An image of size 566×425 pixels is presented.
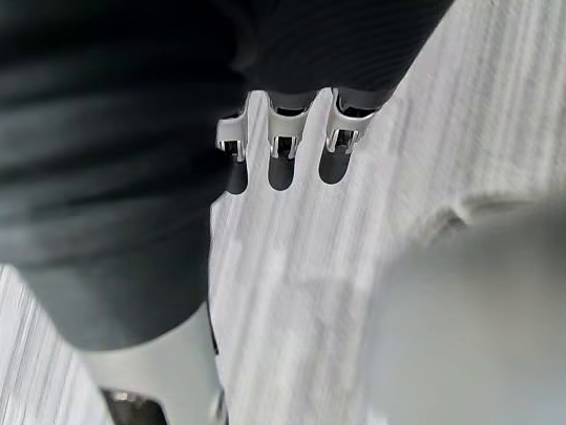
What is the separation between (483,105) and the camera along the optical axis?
55.0 centimetres

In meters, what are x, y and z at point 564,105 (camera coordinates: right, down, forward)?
(0.429, -0.164, 0.512)

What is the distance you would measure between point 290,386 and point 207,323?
60.8 cm

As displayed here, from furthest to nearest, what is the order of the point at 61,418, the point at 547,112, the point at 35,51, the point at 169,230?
the point at 61,418 → the point at 547,112 → the point at 169,230 → the point at 35,51

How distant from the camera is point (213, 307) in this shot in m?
0.687

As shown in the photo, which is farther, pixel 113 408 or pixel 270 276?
pixel 270 276

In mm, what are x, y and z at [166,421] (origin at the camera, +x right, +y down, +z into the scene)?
(-27, 49, 72)

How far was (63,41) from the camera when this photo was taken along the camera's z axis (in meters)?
0.039

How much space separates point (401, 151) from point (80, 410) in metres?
1.000

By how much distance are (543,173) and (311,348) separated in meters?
0.472

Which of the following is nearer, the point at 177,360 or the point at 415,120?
the point at 177,360

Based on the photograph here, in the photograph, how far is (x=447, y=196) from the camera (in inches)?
21.62

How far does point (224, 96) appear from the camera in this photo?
60 mm

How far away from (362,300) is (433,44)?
47.5 centimetres

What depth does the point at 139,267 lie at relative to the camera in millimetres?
59

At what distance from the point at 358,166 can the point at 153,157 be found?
0.583m

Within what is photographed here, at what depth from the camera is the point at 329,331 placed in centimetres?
59.0

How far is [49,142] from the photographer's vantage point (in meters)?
0.044

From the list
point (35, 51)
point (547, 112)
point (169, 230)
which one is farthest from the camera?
point (547, 112)

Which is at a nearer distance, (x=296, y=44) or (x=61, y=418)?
(x=296, y=44)

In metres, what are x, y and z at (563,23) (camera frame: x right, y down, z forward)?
(0.444, -0.300, 0.525)

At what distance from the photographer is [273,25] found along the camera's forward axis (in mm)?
66
